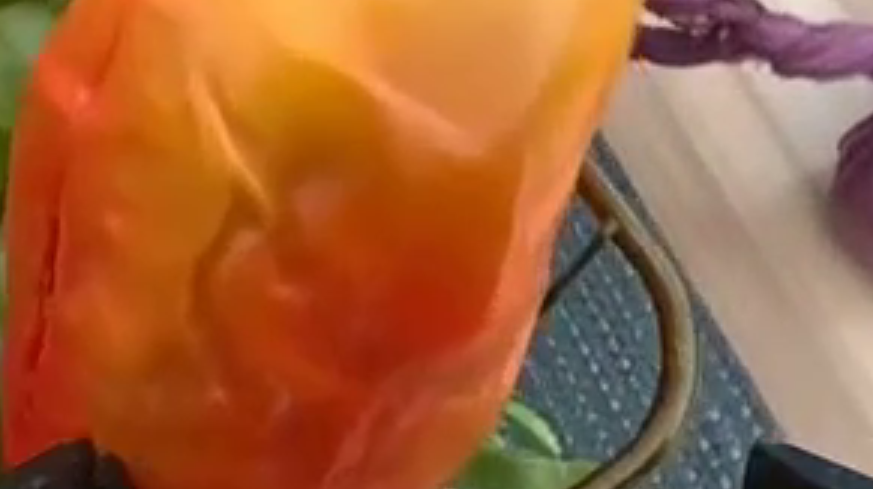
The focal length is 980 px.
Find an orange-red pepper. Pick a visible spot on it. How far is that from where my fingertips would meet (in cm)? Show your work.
Where the fingertips would meet: pixel (431, 479), depth ≈ 10.9 cm
Orange-red pepper: pixel (340, 46), depth ≈ 7.9 cm
Ahead = object depth − fingertip depth = 7.9 − 10.9 = -3.0 cm
Right of the fingertips ≈ -1.0 cm
Down from the fingertips ≈ -4.0 cm
Total distance = √(ahead² + right² + down²) = √((-3.0)² + (-1.0)² + (-4.0)²) = 5.1 cm
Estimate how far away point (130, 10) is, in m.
0.086
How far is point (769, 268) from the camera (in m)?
0.255
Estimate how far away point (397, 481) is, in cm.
10.4
